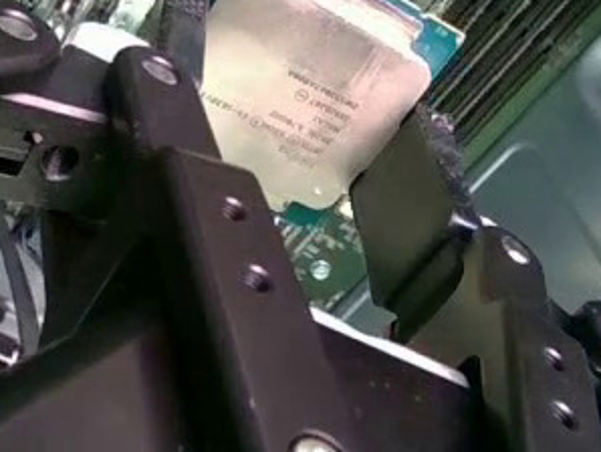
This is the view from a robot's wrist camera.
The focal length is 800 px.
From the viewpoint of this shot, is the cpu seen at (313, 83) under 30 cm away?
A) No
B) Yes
B
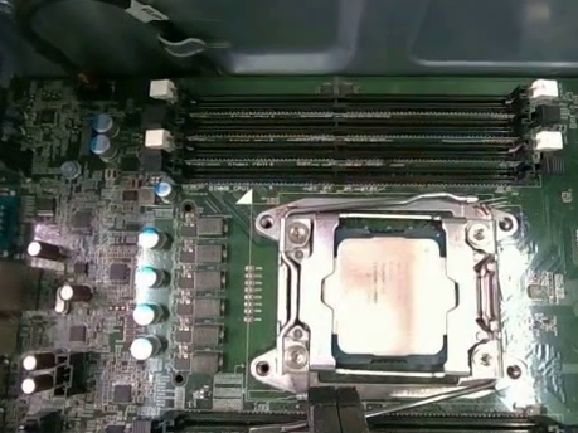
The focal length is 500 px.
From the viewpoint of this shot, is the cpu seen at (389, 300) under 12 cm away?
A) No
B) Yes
A
